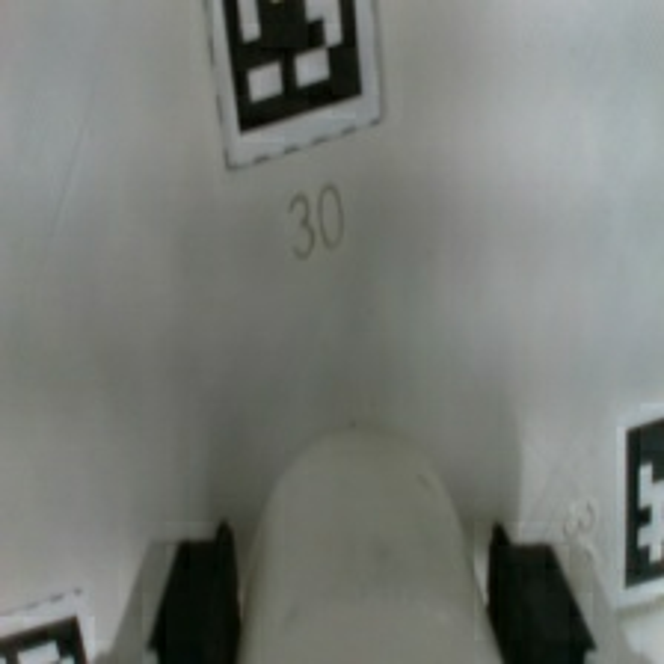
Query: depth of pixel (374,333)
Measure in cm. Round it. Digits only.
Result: 8
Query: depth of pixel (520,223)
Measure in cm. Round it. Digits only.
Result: 8
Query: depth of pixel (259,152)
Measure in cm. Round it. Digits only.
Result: 8
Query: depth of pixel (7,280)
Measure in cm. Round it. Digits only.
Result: 8
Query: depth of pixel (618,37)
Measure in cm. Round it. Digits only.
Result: 8
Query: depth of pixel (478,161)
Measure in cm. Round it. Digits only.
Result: 8
